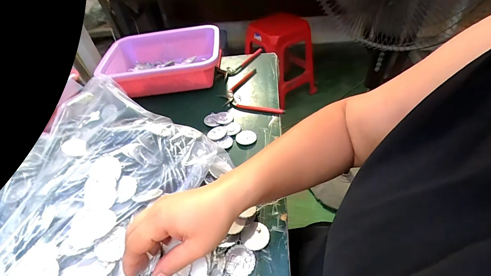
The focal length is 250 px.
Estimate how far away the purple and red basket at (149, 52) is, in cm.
57.8
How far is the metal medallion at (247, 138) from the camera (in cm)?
45.1
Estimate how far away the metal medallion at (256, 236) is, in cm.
32.0
